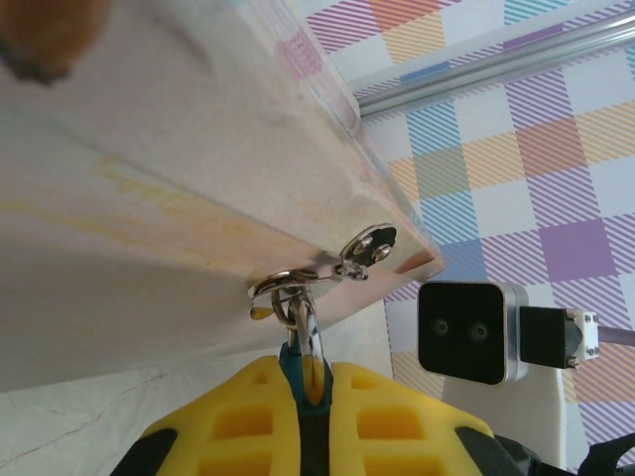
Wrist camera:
* **the point at 445,22 depth value:** 58.9 cm
* **the point at 247,357 depth value:** 26.3 cm
* **the point at 503,378 depth value:** 15.2 cm
* **the point at 468,57 depth value:** 67.7 cm
* **the point at 479,65 depth value:** 68.1 cm
* **the point at 571,22 depth value:** 61.7 cm
* **range to the point at 471,132:** 69.8 cm
